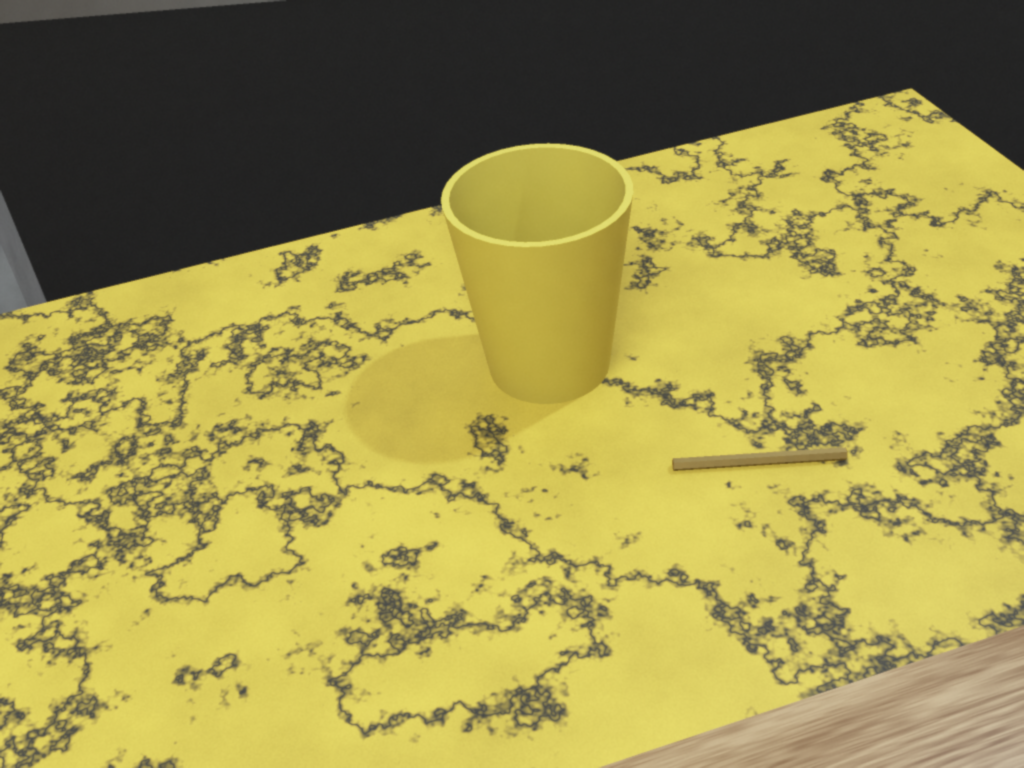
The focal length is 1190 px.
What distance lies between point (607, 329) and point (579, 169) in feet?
0.22

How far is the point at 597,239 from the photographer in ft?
1.46

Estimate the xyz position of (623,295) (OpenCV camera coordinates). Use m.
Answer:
(0.052, -0.041, 0.557)

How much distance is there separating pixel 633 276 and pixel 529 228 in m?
0.08

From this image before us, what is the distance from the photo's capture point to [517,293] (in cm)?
45.7

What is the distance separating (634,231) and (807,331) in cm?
11.2

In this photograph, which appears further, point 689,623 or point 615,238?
point 615,238

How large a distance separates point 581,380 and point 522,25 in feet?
8.69

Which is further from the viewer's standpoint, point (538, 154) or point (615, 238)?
point (538, 154)

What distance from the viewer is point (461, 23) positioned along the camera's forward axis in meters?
3.03

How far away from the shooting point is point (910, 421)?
0.48 m

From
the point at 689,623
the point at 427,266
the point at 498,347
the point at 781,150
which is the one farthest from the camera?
the point at 781,150

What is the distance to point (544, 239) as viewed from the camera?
0.52 meters

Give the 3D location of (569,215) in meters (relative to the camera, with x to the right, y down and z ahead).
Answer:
(0.024, -0.072, 0.506)

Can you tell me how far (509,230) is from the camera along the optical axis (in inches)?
20.06

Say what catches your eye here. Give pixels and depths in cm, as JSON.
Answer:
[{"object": "cup", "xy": [545, 284], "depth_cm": 45.2}]

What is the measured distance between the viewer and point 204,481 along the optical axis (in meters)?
0.48

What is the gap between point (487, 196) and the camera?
496mm
